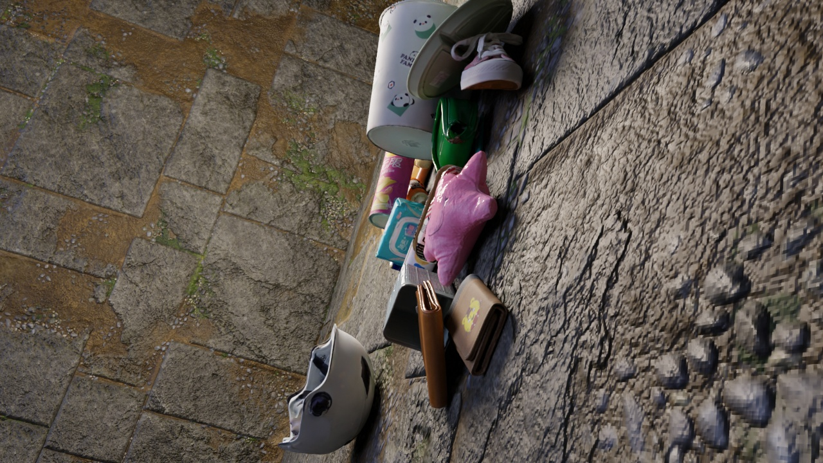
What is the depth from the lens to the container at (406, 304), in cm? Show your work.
Opposite edges: (432, 272), (404, 346)
True size across the view: about 11.6 cm
Apparent size = sqrt((432 - 404)^2 + (346 - 272)^2) = 79 px
Focal length: about 590 px
Depth = focal length * true size / apparent size = 590 * 11.6 / 79 = 86.6 cm
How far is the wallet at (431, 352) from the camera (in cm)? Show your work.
Opposite edges: (426, 280), (438, 408)
True size across the view: about 16.4 cm
Apparent size = sqrt((438 - 426)^2 + (408 - 280)^2) = 129 px
Depth = focal length * true size / apparent size = 590 * 16.4 / 129 = 75.0 cm
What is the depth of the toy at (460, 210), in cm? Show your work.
Opposite edges: (487, 158), (425, 259)
True size across the view: about 16.9 cm
Apparent size = sqrt((487 - 425)^2 + (259 - 158)^2) = 119 px
Depth = focal length * true size / apparent size = 590 * 16.9 / 119 = 83.8 cm
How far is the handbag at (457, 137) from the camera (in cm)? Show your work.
Opposite edges: (451, 96), (438, 169)
True size across the view: about 12.6 cm
Apparent size = sqrt((451 - 438)^2 + (169 - 96)^2) = 74 px
Depth = focal length * true size / apparent size = 590 * 12.6 / 74 = 100.5 cm
